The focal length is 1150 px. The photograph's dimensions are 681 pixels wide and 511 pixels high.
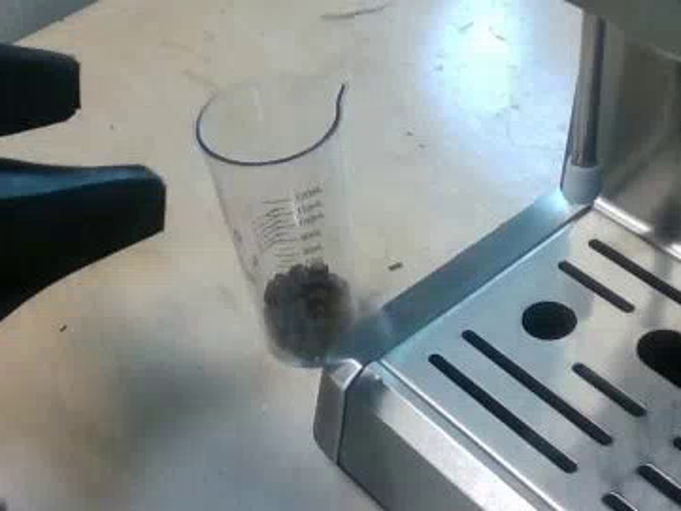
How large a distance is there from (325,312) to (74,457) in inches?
4.52

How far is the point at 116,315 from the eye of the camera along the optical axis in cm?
50.9

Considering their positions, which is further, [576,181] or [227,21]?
[227,21]

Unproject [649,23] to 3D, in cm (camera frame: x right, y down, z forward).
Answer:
(5.7, -4.3, 21.8)

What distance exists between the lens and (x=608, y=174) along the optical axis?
1.393ft

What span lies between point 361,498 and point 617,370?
4.22 inches

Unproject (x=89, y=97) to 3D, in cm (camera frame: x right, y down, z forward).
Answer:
(-13.7, -8.6, 63.4)

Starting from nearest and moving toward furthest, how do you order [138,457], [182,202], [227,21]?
[138,457] < [182,202] < [227,21]

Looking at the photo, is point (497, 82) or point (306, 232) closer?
point (306, 232)

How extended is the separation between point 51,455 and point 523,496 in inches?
7.88

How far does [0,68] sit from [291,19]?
11.40 inches

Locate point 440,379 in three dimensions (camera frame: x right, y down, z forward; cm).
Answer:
(3.4, 4.2, 38.7)

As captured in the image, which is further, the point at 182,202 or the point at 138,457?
the point at 182,202

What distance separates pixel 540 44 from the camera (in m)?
0.61

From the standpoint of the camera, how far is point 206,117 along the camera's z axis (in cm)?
42.2

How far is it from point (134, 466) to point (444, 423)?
5.43 inches

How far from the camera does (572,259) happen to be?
1.381 feet

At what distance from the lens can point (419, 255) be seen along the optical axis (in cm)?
51.2

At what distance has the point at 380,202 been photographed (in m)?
0.54

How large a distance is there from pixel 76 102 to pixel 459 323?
0.16 metres

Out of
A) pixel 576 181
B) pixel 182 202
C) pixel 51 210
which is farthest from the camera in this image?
pixel 182 202

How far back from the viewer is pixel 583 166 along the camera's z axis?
1.301ft

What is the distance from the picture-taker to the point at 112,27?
0.68 meters
